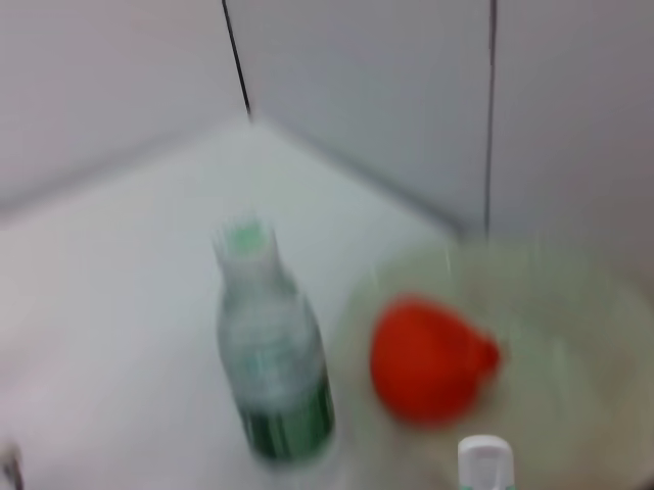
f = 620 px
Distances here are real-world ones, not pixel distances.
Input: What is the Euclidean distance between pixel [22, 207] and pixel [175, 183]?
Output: That's roughly 172 mm.
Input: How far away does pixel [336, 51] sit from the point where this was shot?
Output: I'd estimate 625 mm.
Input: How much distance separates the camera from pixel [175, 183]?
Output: About 700 mm from the camera.
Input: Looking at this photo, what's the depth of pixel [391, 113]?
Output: Close to 603 mm.
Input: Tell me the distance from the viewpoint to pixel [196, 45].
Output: Looks like 766 mm.
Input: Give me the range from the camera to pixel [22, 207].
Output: Maybe 701 mm.
